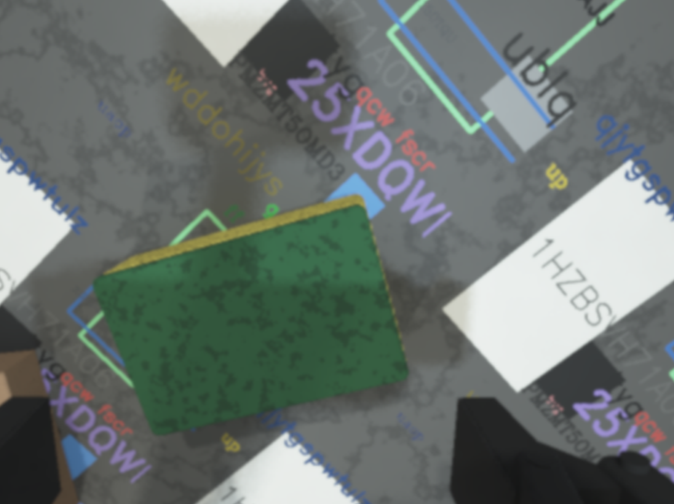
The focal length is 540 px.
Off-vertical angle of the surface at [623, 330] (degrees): 90 deg
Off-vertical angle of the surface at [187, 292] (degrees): 90 deg
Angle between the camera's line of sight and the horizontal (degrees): 77 deg
